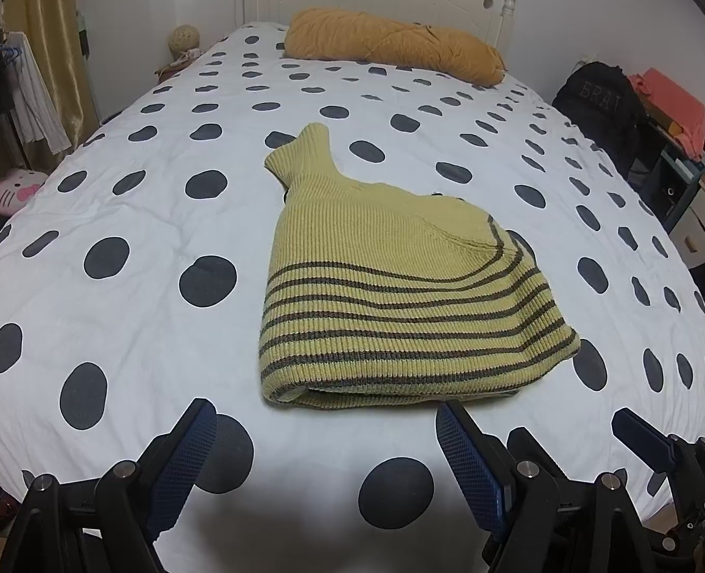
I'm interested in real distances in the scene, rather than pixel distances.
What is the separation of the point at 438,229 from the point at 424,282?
0.249ft

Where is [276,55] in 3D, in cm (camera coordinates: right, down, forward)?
(-27.7, -93.4, 102.1)

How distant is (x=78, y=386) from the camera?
20.7 cm

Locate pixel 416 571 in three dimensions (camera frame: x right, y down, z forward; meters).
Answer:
(0.055, 0.213, 0.169)

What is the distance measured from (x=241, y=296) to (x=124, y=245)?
7.01 inches

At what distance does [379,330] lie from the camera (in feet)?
0.705

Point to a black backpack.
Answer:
(600, 109)

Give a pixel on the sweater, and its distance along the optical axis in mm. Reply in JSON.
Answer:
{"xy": [396, 297], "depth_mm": 245}

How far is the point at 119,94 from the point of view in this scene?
1.321m

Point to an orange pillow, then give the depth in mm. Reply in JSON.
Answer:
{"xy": [396, 46], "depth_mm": 942}

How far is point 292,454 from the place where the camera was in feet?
0.705

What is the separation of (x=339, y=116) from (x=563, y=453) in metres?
0.657

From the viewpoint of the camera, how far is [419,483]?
0.213 m

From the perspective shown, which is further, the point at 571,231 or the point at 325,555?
the point at 571,231

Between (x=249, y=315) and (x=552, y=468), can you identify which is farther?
(x=249, y=315)

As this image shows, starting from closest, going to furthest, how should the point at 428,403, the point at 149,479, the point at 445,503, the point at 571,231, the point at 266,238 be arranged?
the point at 149,479 < the point at 445,503 < the point at 428,403 < the point at 266,238 < the point at 571,231

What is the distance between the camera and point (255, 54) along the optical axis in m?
0.993

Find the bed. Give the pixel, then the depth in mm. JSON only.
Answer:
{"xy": [134, 223], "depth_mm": 340}

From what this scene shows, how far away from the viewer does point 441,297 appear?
251 millimetres

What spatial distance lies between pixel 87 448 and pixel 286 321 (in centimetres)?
21.6

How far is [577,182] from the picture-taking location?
1.961 ft
